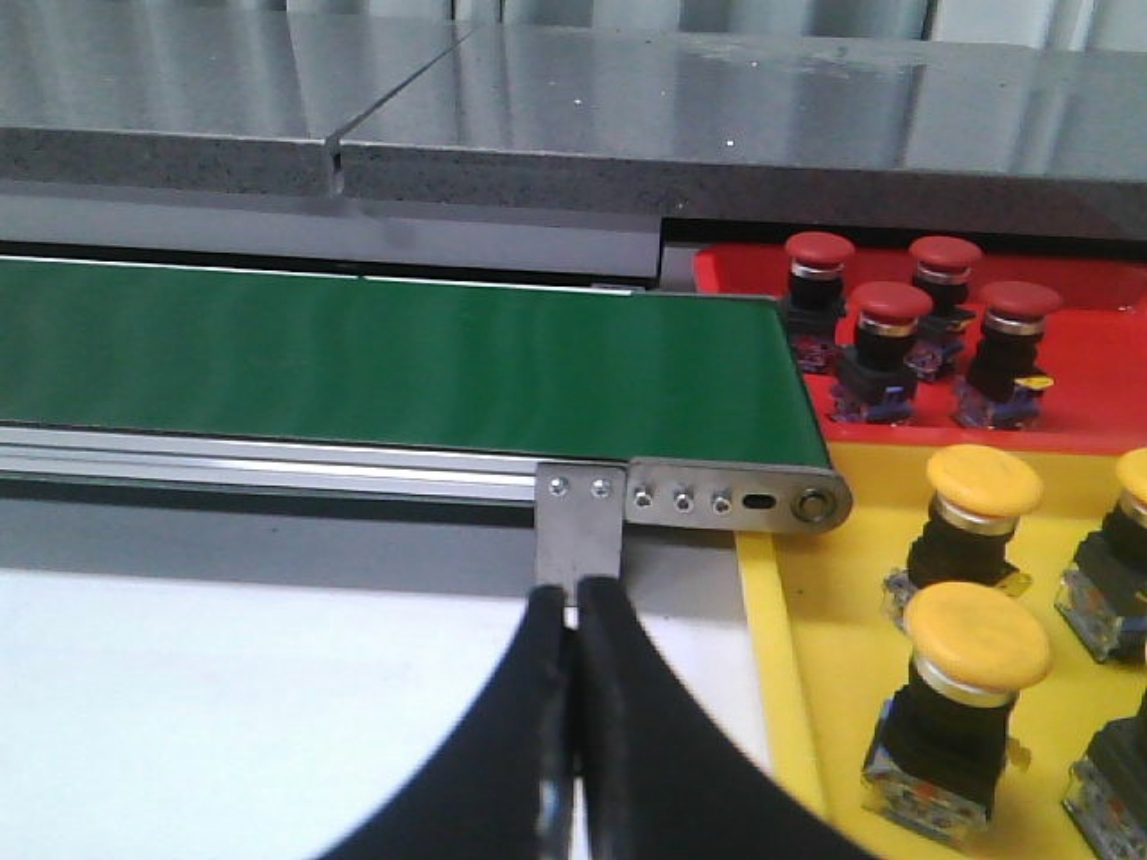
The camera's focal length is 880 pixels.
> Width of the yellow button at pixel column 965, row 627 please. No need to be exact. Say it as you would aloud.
Four centimetres
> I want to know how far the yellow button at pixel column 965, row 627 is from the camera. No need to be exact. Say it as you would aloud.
Twenty-four centimetres
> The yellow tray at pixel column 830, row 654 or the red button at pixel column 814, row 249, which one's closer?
The yellow tray
